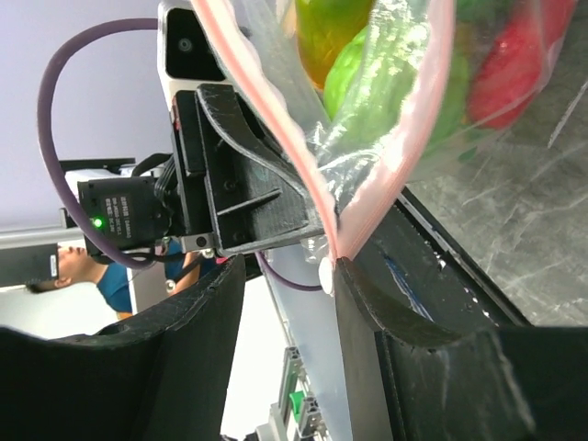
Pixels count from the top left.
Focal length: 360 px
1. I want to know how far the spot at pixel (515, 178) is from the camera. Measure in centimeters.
24.9 cm from the camera.
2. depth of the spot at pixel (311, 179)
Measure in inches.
Around 5.5 in.
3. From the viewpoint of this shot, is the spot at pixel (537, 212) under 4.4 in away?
No.
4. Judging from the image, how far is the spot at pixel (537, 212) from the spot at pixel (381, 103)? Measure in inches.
They're about 6.6 in apart.
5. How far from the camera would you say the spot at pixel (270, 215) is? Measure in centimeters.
Maybe 17.8 cm.
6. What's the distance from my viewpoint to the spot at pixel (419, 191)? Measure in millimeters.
The camera is 350 mm from the spot at pixel (419, 191).
